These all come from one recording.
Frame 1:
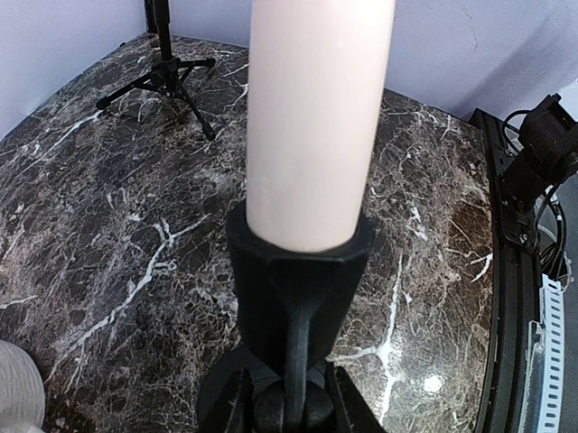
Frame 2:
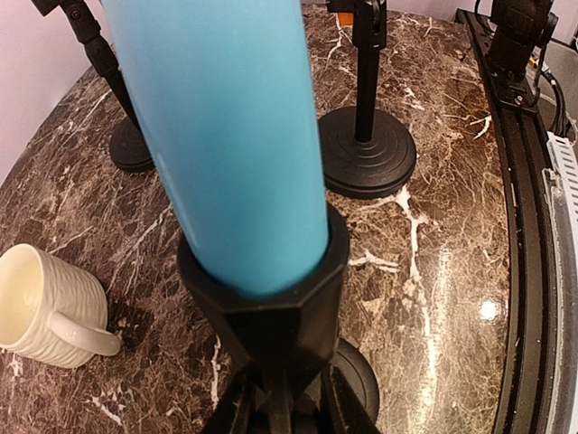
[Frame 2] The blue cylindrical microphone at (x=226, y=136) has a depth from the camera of 4.9 cm.
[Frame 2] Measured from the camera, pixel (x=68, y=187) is 33.7 cm away.
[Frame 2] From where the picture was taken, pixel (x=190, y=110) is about 4.7 cm away.
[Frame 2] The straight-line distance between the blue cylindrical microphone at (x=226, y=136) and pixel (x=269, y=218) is 1.7 cm.
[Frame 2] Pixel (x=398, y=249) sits 25.0 cm from the camera.
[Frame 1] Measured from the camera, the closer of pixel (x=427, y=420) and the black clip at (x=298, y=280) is the black clip at (x=298, y=280).
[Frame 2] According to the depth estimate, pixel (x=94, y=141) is 37.1 cm from the camera.
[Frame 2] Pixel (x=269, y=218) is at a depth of 5.8 cm.
